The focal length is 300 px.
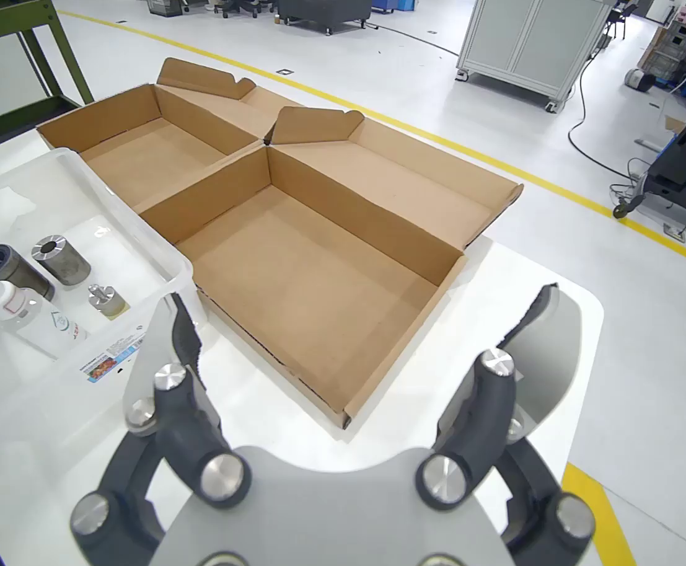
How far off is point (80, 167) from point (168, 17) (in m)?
5.153

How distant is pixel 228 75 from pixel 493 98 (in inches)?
105.80

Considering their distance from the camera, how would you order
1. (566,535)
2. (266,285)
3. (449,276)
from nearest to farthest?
(566,535)
(449,276)
(266,285)

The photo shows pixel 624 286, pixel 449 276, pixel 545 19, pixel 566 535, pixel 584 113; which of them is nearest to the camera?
pixel 566 535

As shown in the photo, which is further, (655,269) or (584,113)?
(584,113)

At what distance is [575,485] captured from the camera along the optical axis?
773 millimetres

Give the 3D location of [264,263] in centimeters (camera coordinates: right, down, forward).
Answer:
(-10.2, -2.4, 38.5)

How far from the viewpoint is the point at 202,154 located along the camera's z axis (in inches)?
20.20

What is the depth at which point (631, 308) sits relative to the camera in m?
1.143

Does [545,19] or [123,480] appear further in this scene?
[545,19]

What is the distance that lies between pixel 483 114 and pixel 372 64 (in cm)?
132.8

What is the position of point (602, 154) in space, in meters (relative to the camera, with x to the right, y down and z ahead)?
(1.872, -0.923, 1.964)

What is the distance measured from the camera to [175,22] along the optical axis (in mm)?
3414

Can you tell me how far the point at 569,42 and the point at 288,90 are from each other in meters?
2.215

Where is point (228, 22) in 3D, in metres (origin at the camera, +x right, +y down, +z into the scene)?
(-1.452, -3.276, 3.513)

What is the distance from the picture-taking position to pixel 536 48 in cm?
218.7

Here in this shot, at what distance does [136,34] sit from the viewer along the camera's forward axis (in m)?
2.976

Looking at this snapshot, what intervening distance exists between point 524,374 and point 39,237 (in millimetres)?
557

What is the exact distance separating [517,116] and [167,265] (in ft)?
9.289

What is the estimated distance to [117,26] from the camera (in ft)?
10.335

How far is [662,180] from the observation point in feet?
4.794

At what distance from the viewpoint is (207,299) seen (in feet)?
1.013

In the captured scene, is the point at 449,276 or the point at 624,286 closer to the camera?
the point at 449,276
